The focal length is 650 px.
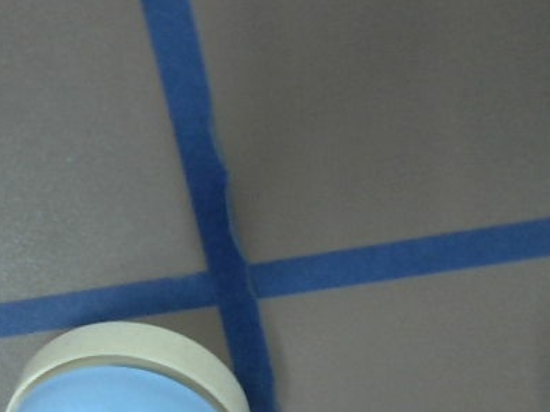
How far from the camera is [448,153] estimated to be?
16.1 cm

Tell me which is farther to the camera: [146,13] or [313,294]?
[313,294]

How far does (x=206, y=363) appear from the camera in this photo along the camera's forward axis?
0.522ft

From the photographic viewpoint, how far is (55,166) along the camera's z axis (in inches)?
6.25

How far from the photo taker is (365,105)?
6.14 inches

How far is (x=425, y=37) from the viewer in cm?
15.1

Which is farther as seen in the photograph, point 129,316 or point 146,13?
point 129,316

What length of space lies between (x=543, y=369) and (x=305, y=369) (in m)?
0.065

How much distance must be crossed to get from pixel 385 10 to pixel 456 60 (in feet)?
0.066

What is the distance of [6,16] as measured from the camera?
145 mm

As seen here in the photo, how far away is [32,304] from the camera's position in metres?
0.173

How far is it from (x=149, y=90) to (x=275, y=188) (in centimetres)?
3.9

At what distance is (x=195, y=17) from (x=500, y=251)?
95mm

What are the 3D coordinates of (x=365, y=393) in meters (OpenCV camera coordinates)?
(0.026, 0.054, 0.187)

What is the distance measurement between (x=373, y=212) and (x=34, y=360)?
94 mm

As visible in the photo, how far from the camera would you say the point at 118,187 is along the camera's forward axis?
0.162 metres

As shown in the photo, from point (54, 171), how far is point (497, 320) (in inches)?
4.81

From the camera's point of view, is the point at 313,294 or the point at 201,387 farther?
the point at 313,294

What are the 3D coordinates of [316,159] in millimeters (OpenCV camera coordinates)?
(10, -11, 161)

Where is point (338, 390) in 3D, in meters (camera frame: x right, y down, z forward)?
(0.018, 0.053, 0.186)

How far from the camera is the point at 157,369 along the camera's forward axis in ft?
0.487
